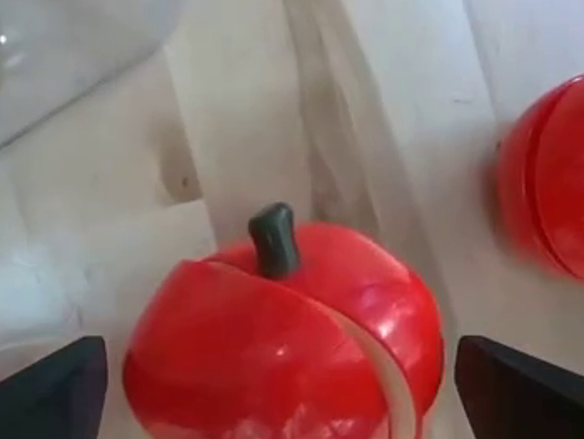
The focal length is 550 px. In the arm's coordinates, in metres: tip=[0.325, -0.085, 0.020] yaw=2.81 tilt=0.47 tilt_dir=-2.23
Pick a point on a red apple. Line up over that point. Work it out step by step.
Red apple: pixel (282, 388)
Spot straight below the gripper: (299, 360)
Gap right in the image ≈ -0.008 m
Gap up in the image ≈ -0.003 m
Image right, in the arm's axes = (cos(yaw), sin(yaw)) = (cos(2.81), sin(2.81)) = (-0.946, 0.326)
Image up, in the arm's axes = (-sin(yaw), cos(yaw)) = (-0.326, -0.946)
Move = gap right · image right + gap up · image up = -0.008 · (-0.946, 0.326) + (-0.003) · (-0.326, -0.946) = (0.009, 0.000) m
Target = tip + move = (0.325, -0.085) + (0.009, 0.000) = (0.334, -0.085) m
Distance to move = √(0.009² + 0.000²) = 0.009 m
Lined up before moving (within 0.02 m)? 0.009 < 0.02, so yes
